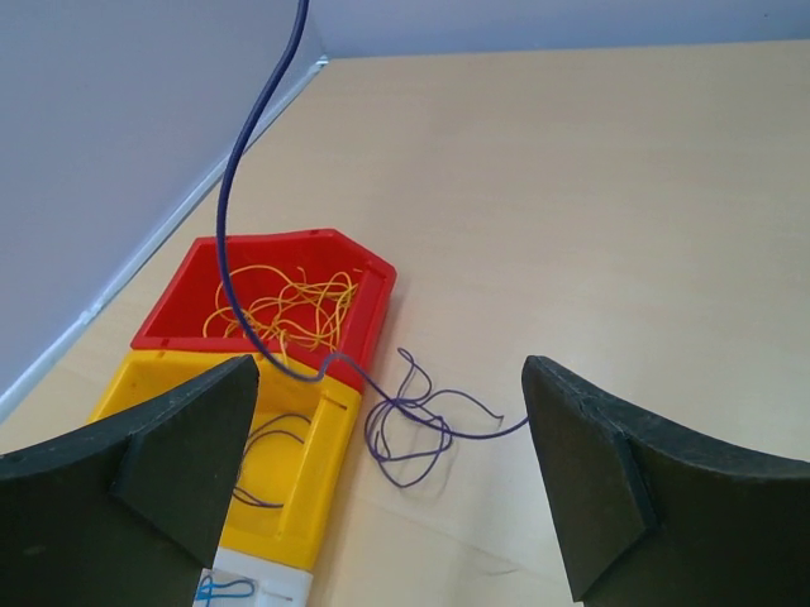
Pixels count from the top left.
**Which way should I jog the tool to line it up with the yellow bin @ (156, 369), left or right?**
left

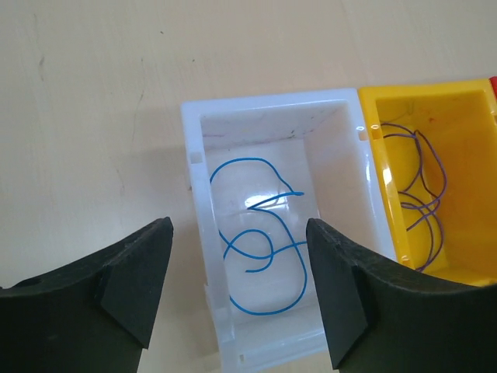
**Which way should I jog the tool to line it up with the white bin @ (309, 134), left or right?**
right

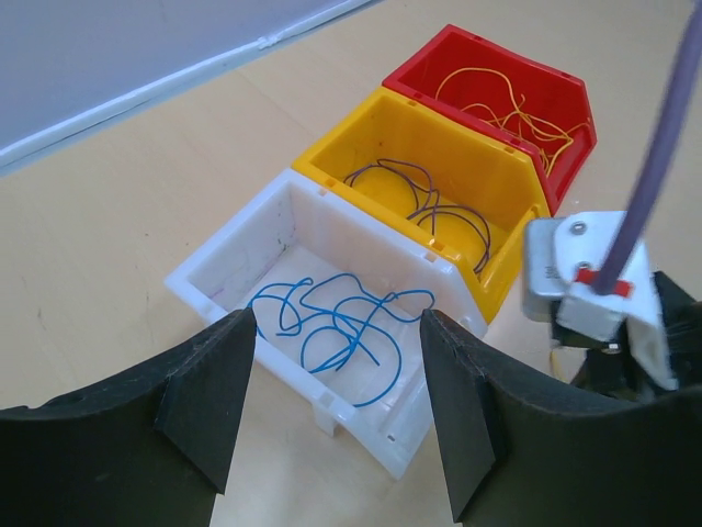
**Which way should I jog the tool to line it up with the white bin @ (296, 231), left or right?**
left

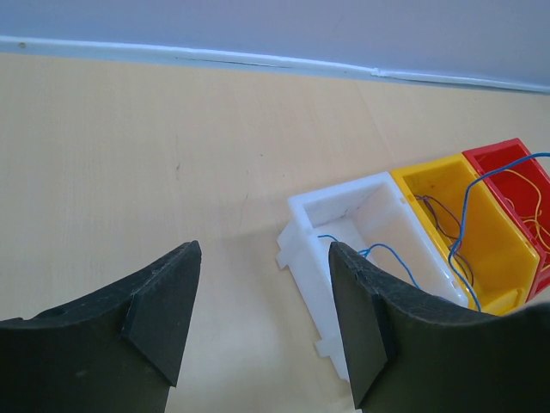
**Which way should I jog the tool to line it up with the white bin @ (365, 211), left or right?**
right

